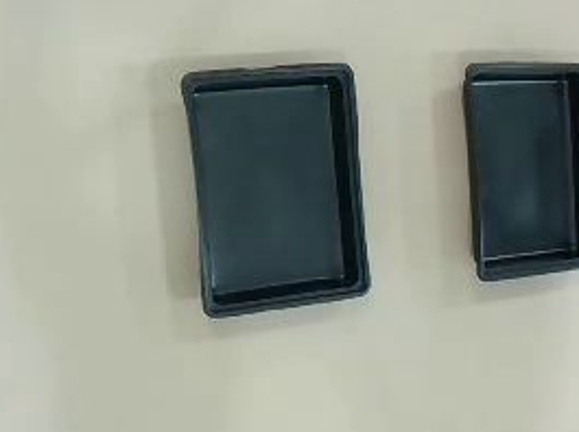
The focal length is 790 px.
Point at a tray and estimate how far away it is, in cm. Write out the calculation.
Location: (272, 129)
Opposite edges: (266, 70), (288, 304)
Apparent size = sqrt((288 - 266)^2 + (304 - 70)^2) = 235 px
Actual size: about 18.8 cm
Distance from the camera = focal length * actual size / apparent size = 790 * 18.8 / 235 = 63.2 cm
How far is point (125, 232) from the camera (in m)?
0.612
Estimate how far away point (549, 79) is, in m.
0.691
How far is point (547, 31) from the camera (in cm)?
68.8
